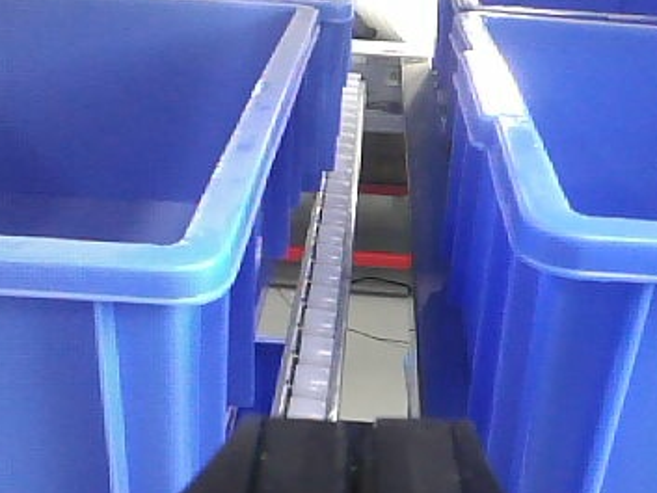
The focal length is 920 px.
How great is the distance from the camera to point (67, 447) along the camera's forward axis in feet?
1.086

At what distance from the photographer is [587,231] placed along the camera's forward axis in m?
0.290

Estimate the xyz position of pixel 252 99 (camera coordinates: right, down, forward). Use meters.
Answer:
(-0.036, -0.070, 0.442)

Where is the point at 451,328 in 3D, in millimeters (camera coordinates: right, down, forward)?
(75, 50, 557)

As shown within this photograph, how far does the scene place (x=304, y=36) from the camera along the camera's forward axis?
1.861ft

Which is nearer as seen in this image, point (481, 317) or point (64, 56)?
point (481, 317)

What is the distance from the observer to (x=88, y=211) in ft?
2.344

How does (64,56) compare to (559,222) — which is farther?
(64,56)

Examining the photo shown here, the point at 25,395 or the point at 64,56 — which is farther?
the point at 64,56

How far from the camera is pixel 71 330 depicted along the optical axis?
309 mm

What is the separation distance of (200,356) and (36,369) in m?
0.056

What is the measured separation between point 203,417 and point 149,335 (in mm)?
51

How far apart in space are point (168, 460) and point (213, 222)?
3.59 inches

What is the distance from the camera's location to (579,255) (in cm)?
29.1

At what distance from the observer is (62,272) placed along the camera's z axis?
295 mm

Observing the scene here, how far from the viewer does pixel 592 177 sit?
683 millimetres

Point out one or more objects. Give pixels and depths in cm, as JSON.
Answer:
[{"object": "roller track", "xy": [321, 289], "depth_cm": 60.9}]
